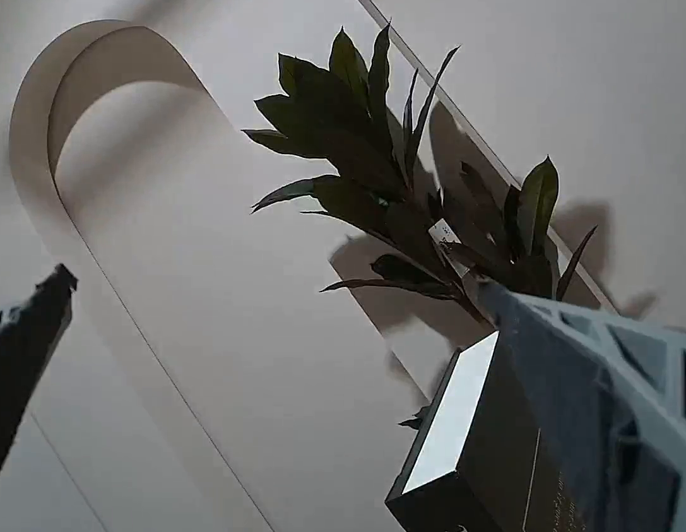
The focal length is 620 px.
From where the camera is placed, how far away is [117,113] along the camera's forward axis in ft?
6.455

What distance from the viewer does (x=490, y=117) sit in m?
1.644

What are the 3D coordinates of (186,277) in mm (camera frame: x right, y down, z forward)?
(-509, 55, 2021)

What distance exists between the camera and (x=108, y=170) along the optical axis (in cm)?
202.9

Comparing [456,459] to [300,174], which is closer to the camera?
[456,459]

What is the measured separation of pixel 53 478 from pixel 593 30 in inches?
83.61

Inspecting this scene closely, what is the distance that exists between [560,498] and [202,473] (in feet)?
6.080

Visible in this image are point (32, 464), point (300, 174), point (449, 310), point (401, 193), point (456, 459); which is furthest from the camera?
point (32, 464)

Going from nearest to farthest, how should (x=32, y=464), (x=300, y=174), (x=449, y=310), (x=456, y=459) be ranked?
(x=456, y=459) < (x=449, y=310) < (x=300, y=174) < (x=32, y=464)

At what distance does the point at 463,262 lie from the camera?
1394 mm

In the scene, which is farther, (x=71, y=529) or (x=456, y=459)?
(x=71, y=529)

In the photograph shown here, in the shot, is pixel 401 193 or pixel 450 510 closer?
pixel 450 510

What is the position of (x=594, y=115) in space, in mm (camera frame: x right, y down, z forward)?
(659, -372, 1565)

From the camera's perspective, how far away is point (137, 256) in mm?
2066

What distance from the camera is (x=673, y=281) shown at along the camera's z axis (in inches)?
63.38

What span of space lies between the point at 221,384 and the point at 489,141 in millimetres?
1144

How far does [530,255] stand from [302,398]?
2.917 feet

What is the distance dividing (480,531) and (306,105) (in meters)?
1.079

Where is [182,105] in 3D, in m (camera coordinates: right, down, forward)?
(-0.513, -0.494, 1.886)

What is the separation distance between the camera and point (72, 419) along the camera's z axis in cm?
203.4

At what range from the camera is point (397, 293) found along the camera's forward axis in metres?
1.625

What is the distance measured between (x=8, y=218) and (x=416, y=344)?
138.5 centimetres

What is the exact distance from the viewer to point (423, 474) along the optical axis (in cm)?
28.0
